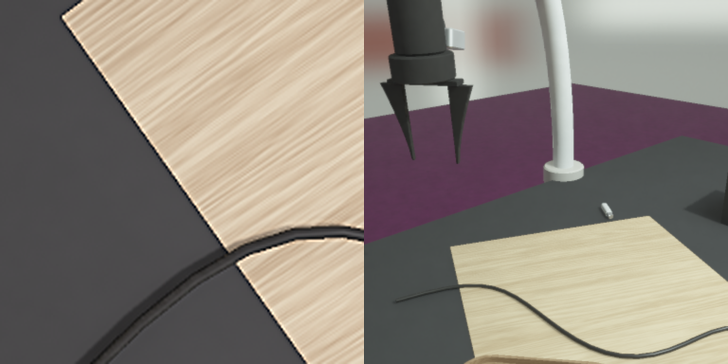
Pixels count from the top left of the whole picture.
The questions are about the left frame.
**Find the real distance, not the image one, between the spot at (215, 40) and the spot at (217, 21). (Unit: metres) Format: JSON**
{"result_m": 0.007}

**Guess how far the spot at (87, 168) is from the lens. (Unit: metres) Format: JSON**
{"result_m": 0.307}

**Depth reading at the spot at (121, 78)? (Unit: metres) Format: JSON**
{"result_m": 0.302}

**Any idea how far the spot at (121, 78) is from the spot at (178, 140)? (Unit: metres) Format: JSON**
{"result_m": 0.034}

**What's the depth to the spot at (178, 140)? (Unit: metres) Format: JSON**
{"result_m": 0.306}

